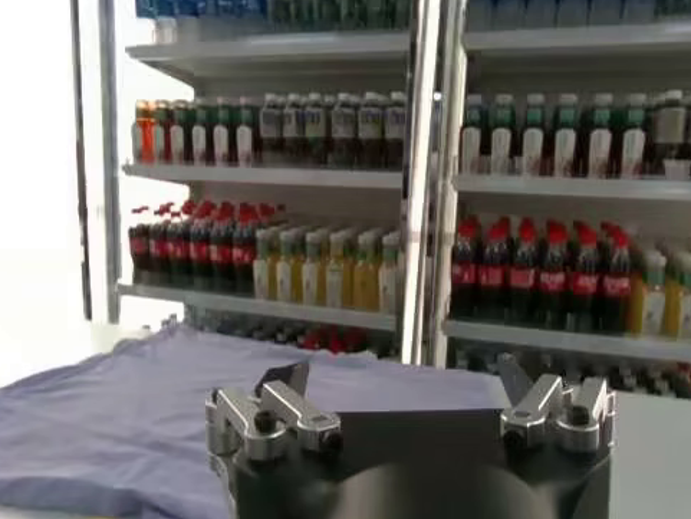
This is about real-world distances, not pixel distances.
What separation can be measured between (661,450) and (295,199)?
801 mm

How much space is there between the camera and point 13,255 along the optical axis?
8.429ft

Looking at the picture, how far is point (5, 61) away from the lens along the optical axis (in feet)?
7.551

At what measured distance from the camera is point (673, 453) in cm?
35.7

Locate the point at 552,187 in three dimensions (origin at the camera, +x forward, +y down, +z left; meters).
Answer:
(0.651, -0.104, -0.298)

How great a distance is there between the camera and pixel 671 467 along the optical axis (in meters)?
0.343

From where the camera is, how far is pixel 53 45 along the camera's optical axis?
7.136 ft

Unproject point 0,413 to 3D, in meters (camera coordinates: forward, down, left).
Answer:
(0.439, 0.134, 0.298)

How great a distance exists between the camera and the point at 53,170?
2347mm

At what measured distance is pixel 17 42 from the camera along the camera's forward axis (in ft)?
7.366

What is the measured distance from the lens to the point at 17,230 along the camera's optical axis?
2520 millimetres

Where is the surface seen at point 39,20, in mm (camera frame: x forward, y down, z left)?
(2170, -1027, 1309)

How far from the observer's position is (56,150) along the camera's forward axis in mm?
2316
